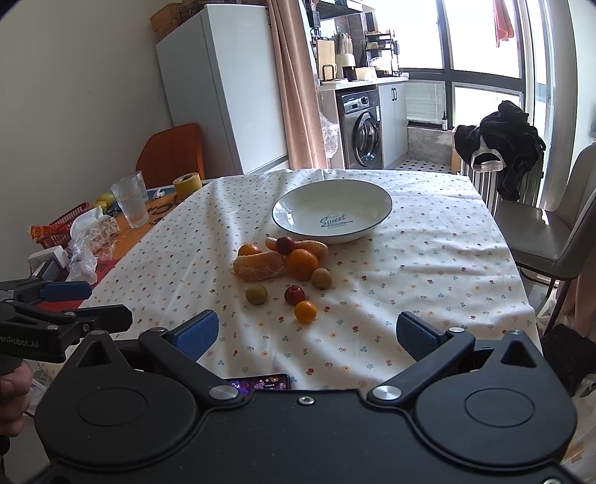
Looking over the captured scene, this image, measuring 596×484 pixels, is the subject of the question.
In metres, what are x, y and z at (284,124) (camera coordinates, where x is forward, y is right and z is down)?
(1.371, -0.115, -0.645)

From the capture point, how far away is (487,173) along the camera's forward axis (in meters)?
1.108

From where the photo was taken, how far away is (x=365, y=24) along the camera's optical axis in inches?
88.30

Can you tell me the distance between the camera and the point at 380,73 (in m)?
2.255

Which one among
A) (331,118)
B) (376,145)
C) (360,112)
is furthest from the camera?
(376,145)

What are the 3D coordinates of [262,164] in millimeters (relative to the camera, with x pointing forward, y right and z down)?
(1329, -217, -409)

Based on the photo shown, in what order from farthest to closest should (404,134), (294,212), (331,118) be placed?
(404,134), (331,118), (294,212)

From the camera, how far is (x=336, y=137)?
169.4 centimetres

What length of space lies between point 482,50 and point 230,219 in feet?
9.246

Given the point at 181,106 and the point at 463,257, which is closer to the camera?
the point at 463,257

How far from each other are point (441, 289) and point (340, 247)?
169 millimetres

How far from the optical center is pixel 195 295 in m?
0.382

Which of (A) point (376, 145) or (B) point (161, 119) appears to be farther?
(A) point (376, 145)

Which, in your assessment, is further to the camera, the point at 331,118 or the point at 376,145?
the point at 376,145

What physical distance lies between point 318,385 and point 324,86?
5.737 ft

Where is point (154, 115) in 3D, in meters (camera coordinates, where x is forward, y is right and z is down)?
(1.274, -0.858, -0.741)

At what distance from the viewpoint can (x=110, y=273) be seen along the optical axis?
0.458 meters

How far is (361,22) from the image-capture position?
7.213 feet

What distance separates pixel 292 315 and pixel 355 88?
6.363 ft

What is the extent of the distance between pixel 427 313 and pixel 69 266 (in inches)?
26.86

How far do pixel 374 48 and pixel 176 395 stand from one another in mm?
3167

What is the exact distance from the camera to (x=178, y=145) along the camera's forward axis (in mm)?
1241

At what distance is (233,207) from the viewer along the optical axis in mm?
612
